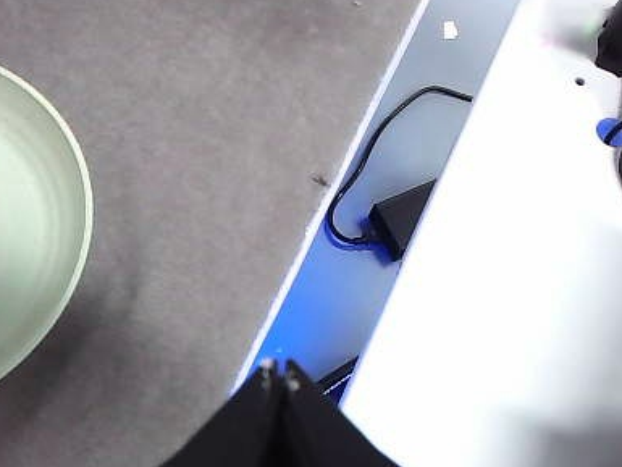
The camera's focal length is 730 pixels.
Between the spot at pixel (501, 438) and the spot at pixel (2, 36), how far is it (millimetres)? Around 348 millimetres
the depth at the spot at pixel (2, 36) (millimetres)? Around 415 millimetres
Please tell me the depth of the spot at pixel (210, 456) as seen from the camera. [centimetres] Around 9.4 centimetres
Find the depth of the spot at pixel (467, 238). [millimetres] Around 400 millimetres
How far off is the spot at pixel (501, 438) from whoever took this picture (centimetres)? Around 36.5 centimetres
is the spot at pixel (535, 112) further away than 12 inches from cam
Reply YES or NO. YES
